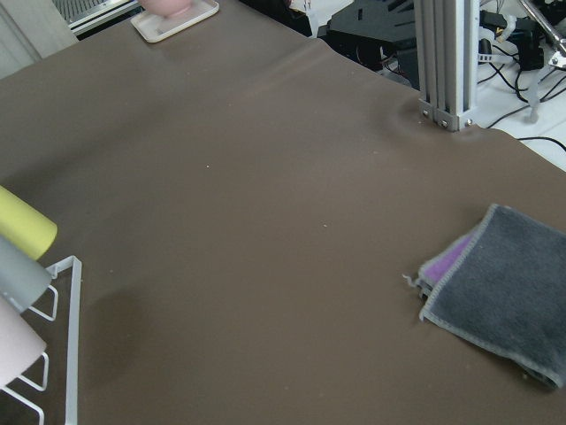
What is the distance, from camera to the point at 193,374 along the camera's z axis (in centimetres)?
36.7

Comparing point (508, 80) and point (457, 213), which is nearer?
point (457, 213)

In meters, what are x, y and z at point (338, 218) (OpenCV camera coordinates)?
(0.059, 0.008, 0.447)

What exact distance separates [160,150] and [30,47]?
58.11 inches

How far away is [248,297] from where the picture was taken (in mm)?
409

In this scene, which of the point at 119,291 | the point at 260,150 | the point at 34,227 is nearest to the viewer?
the point at 34,227

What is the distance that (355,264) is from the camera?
397 millimetres

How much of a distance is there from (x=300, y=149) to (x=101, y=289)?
0.304 m

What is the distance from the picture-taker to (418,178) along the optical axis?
0.451m

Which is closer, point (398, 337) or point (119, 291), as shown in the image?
point (398, 337)

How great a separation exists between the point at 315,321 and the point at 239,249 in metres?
0.133

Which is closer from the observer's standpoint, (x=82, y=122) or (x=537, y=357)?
(x=537, y=357)

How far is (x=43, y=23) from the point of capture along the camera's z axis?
169.9 centimetres

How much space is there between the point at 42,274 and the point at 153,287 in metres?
0.111

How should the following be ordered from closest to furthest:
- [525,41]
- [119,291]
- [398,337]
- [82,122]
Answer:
[398,337] < [119,291] < [525,41] < [82,122]

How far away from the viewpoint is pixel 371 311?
358 mm

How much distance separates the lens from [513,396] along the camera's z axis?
28.2cm

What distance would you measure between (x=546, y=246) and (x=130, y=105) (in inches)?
30.17

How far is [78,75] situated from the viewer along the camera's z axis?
1.077 m

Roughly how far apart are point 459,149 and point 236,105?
14.97 inches

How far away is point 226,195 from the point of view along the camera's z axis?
53.4cm

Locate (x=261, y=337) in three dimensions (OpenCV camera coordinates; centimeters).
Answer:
(-2.1, 11.5, 37.3)

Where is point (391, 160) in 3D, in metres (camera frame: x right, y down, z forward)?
(0.127, -0.060, 0.484)
